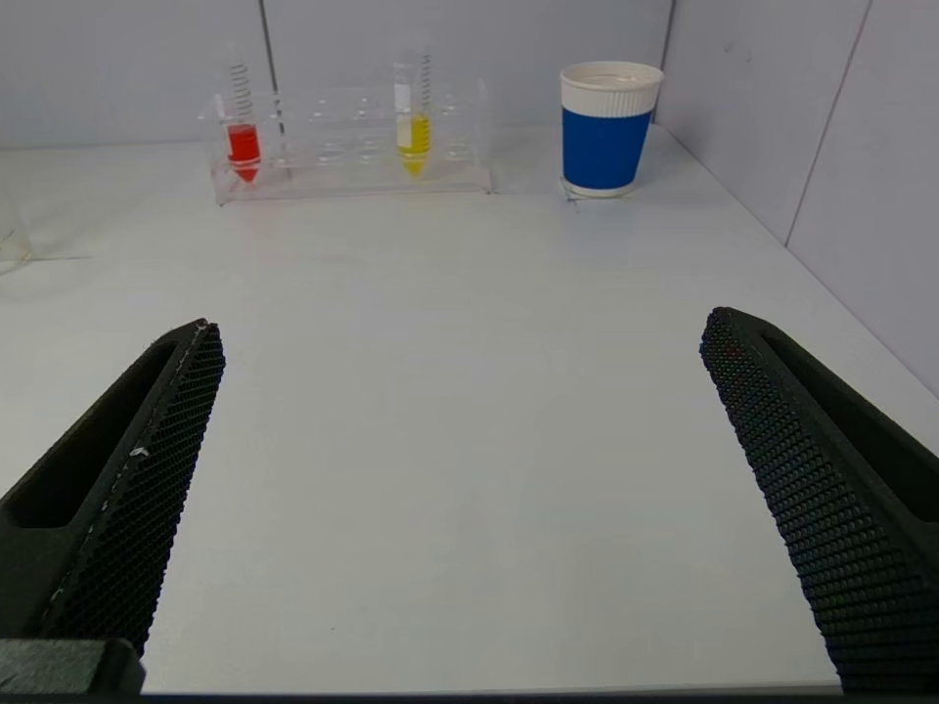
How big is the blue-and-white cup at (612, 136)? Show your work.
Physical size ≈ 11.0 cm
Endpoints: (612, 62), (612, 196)
Size in pixels = 196 - 62 = 134 px
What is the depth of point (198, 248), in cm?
48.4
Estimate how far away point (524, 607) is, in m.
0.236
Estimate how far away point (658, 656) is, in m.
0.218
